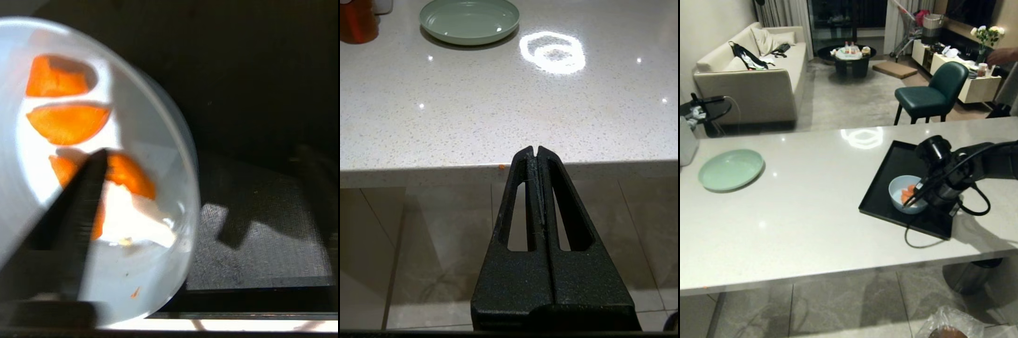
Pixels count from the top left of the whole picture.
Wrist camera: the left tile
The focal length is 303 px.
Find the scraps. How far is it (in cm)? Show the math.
Pixel: (68, 122)
Endpoints: (33, 127), (106, 123)
Span in the image = sqrt((106 - 33)^2 + (127 - 123)^2) = 73 px
True span ≈ 3.3 cm
Depth = focal length * true span / span in the image = 303 * 3.3 / 73 = 13.7 cm
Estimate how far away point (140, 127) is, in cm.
12.6
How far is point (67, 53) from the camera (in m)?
0.116
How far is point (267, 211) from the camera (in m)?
0.144
